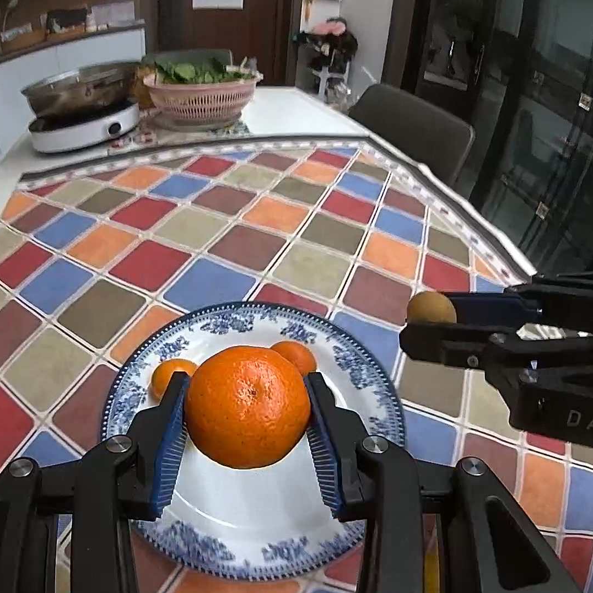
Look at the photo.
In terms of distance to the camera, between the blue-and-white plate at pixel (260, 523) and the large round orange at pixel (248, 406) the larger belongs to the blue-and-white plate.
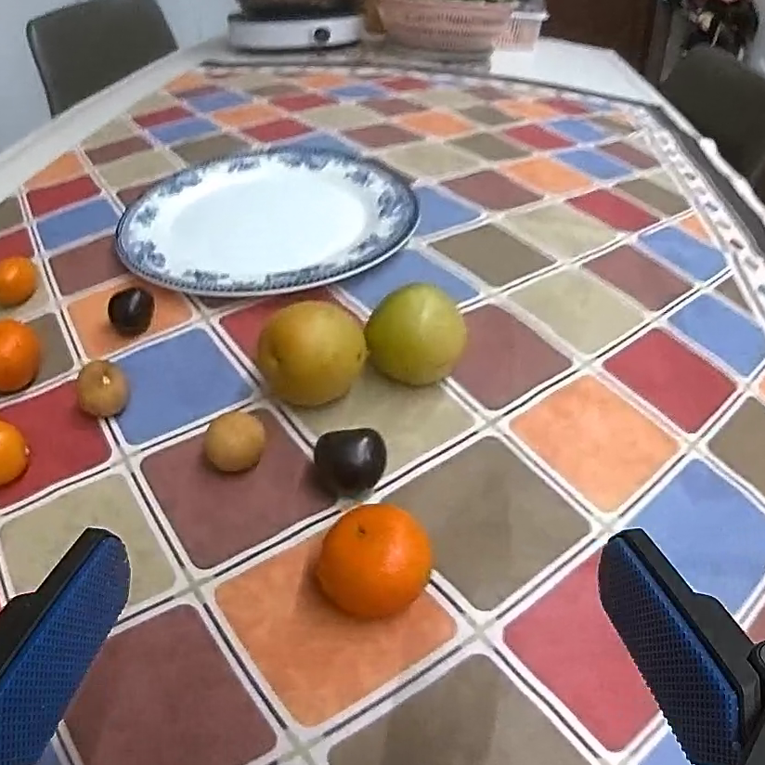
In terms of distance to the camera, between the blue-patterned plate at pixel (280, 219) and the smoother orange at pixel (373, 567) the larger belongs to the blue-patterned plate.
